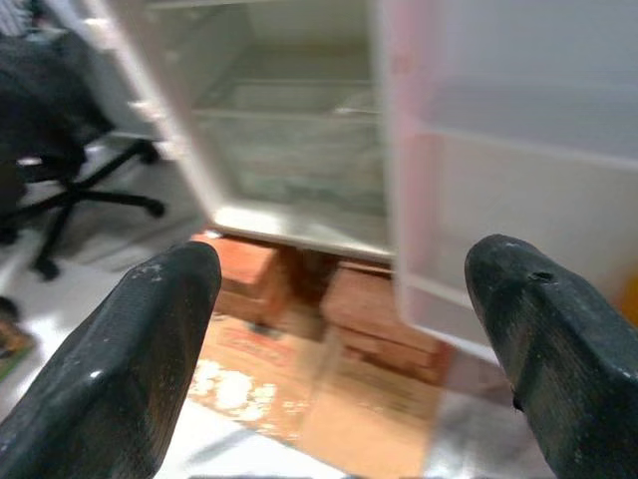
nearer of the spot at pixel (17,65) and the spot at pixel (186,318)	spot at pixel (186,318)
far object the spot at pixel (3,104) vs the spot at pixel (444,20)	spot at pixel (3,104)
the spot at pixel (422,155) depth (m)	0.37
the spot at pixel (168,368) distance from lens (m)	0.07
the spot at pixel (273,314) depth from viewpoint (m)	0.92
